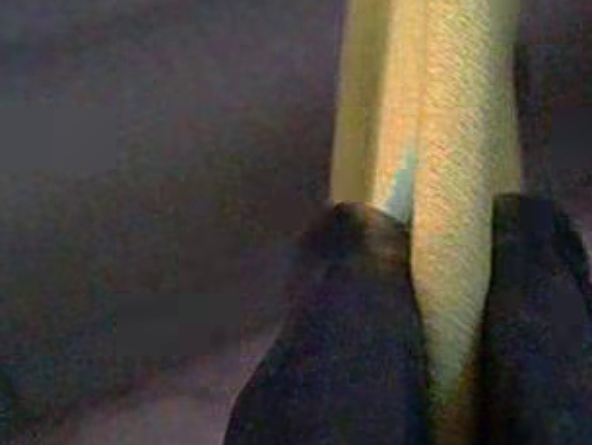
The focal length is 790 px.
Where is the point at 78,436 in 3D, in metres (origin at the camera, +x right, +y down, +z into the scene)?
(-0.238, 0.236, 0.899)

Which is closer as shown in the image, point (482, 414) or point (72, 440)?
point (482, 414)

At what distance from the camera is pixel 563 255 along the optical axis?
74 mm

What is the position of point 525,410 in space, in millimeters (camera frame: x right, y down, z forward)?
(18, 15, 60)

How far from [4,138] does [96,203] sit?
80 millimetres

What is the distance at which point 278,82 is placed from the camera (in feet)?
2.07

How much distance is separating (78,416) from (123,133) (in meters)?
0.43

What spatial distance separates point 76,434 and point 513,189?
2.928 ft

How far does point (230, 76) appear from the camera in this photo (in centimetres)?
63.1

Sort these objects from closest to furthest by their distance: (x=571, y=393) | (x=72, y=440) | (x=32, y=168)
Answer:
(x=571, y=393) → (x=32, y=168) → (x=72, y=440)

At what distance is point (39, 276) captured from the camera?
616 mm

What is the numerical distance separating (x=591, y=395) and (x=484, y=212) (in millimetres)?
20

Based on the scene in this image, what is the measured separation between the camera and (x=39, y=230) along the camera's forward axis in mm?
596

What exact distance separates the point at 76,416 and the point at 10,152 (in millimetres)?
420

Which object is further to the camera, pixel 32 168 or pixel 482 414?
pixel 32 168

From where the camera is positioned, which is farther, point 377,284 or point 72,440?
point 72,440

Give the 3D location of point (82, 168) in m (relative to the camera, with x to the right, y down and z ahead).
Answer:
(-0.157, -0.041, 0.598)

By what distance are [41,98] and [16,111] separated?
0.070 ft

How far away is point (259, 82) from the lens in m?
0.63

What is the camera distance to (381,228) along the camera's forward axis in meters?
0.08

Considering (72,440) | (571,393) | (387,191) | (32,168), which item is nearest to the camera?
(571,393)

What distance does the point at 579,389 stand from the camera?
0.197ft

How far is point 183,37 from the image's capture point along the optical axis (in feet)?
2.17
